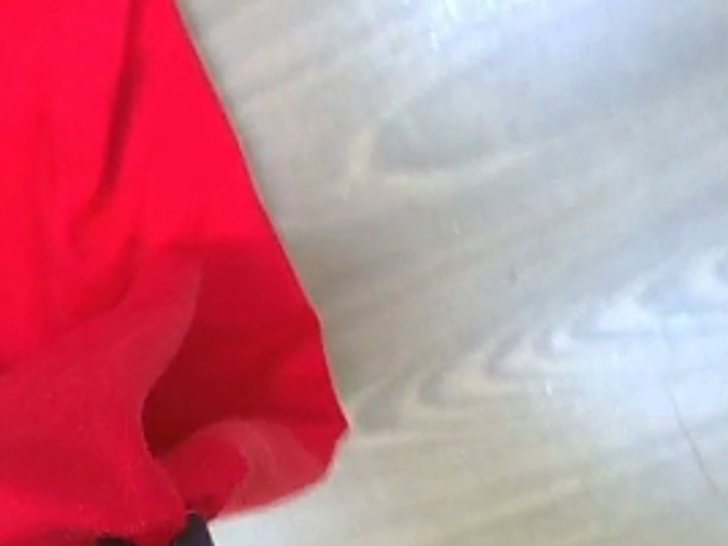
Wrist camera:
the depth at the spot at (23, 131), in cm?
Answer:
30.3 cm.
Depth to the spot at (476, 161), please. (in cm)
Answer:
31.1 cm.
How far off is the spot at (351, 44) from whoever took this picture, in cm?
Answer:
30.7 cm.
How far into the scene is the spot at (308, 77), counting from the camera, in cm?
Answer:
30.7 cm.
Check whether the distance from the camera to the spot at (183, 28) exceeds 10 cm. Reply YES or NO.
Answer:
YES.
